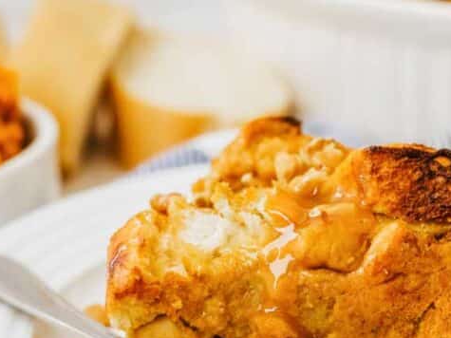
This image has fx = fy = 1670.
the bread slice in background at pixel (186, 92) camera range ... 28.6 in.
